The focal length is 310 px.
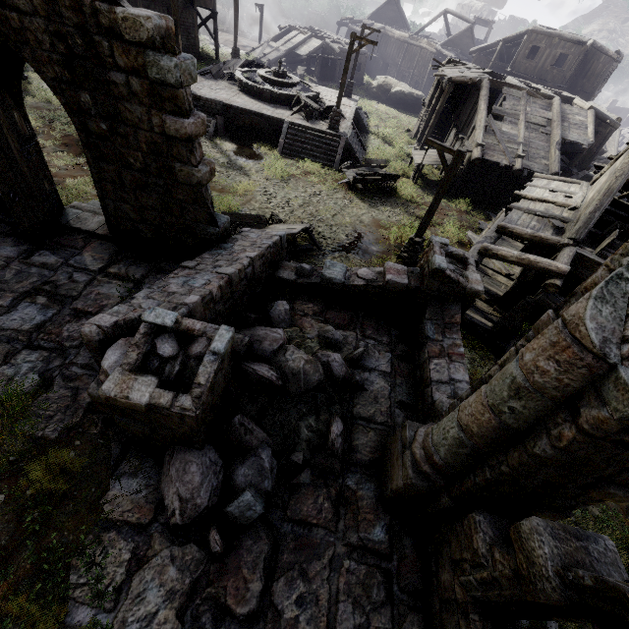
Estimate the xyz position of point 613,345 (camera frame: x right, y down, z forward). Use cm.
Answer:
(251, 26, 264)

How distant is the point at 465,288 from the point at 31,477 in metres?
8.83

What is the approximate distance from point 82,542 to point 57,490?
0.87 m

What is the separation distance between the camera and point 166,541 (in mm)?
4625

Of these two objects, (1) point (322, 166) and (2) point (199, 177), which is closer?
(2) point (199, 177)

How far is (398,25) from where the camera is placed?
155 ft

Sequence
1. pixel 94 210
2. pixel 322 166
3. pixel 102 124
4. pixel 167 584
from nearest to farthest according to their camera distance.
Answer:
1. pixel 167 584
2. pixel 102 124
3. pixel 94 210
4. pixel 322 166

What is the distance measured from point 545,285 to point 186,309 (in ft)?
33.6

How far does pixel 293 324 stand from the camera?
7965mm

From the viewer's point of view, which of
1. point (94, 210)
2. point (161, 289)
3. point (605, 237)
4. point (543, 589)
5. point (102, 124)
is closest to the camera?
point (543, 589)

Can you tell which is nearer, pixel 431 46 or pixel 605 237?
pixel 605 237

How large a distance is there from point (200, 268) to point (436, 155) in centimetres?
1990

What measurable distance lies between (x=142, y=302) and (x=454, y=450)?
5.69m

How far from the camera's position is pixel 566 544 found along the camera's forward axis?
314 centimetres

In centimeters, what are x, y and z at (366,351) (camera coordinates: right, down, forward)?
(128, 92, 783)

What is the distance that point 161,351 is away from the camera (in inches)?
180

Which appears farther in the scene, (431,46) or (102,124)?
(431,46)

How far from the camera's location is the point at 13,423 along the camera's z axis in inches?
206

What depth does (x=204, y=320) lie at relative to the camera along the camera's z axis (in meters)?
6.19

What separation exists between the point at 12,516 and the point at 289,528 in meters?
3.93

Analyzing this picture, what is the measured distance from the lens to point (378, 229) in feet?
51.9

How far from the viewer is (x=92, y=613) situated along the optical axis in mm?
4008

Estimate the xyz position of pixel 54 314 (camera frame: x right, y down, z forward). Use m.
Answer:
(-5.63, -0.01, 6.81)
